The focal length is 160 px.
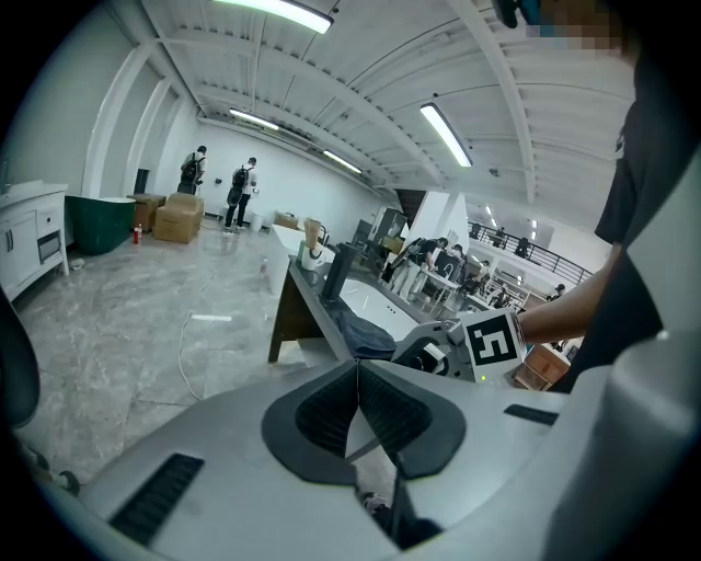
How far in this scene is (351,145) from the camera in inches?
132.54

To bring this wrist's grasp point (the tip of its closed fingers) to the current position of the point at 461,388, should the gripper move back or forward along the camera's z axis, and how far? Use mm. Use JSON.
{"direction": "back", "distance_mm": 51}

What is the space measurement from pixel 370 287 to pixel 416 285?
2784 millimetres

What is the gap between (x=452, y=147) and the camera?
1.582 m

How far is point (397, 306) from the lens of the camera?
0.741 meters

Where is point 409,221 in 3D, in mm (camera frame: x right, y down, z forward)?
(1603, -1640, 4392)

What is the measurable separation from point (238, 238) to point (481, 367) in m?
3.896

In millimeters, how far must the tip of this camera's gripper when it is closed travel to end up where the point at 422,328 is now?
180

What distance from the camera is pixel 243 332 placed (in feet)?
3.639

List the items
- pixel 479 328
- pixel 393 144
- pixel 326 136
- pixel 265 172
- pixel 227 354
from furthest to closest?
pixel 265 172 → pixel 326 136 → pixel 393 144 → pixel 227 354 → pixel 479 328

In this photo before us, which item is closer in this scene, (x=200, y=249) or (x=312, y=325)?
(x=312, y=325)

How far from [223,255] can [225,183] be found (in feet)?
9.739

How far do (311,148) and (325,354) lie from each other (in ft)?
17.158

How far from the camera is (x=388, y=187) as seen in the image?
176.69 inches

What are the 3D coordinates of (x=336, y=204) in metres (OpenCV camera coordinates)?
(-0.499, -2.441, 5.046)

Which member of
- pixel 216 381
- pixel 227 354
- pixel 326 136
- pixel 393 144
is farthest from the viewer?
pixel 326 136

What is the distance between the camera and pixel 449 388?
0.202 feet

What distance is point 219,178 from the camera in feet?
10.683

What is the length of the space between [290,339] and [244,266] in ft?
5.385

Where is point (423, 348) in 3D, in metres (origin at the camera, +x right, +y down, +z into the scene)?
(0.119, 0.116, 0.254)

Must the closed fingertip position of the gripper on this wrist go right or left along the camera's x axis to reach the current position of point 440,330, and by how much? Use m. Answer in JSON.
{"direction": "right", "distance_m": 0.128}

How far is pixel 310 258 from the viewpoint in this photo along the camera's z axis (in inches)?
26.15

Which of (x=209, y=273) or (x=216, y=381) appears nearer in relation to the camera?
(x=216, y=381)

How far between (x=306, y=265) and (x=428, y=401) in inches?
26.60

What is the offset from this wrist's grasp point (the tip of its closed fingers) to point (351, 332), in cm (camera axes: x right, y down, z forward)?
(-1.1, 6.7, 25.6)

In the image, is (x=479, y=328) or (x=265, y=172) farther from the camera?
(x=265, y=172)

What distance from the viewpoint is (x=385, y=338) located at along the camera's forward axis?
406 mm
